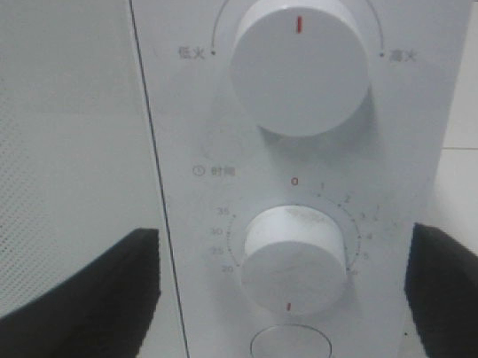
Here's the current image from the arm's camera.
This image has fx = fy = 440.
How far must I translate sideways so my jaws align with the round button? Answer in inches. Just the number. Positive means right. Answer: +0.2
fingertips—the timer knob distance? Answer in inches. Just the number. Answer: 1.0
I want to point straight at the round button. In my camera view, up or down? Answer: down
